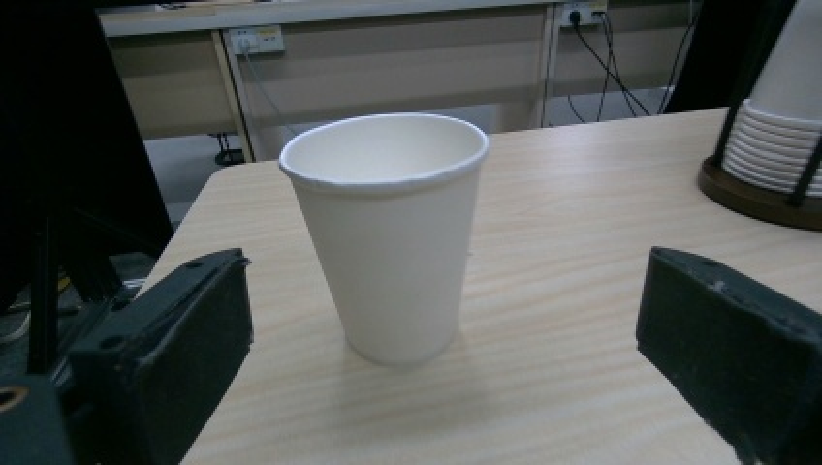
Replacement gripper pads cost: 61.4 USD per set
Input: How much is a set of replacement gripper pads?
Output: 61.4 USD
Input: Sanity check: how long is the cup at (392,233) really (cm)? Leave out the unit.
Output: 10.2
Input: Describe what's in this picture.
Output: A paper cup stands on a wood-look table between two dark gripper jaws, with a stack of cups in a holder to the right and power sockets with cables in the background.
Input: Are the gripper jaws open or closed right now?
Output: Open
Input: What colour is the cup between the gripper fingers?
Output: The cup is white.
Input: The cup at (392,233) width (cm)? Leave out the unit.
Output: 6.0
